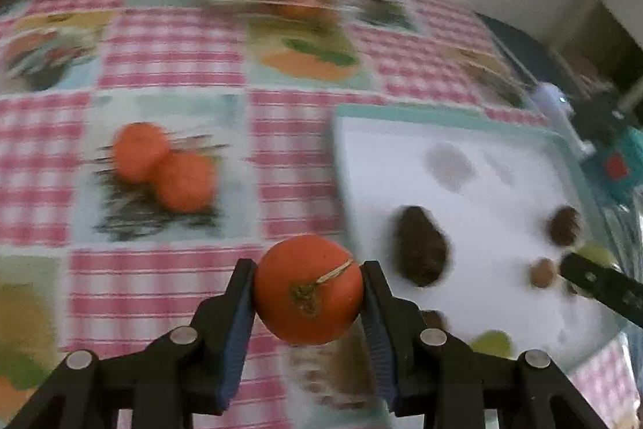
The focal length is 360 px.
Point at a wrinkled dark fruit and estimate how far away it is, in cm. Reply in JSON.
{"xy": [420, 247], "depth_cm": 20.2}
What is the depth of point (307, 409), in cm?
16.7
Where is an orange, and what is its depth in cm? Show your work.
Location: (289, 268)
Edge pixels: (253, 289), (363, 289)
Size in pixels = 363 - 253 = 110 px
Real size ~ 3.2 cm
Distance = focal length * real size / size in pixels = 360 * 3.2 / 110 = 10.5 cm
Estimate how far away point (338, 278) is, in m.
0.097
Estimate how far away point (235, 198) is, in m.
0.225
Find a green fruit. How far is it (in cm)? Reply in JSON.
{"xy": [494, 341], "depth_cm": 18.7}
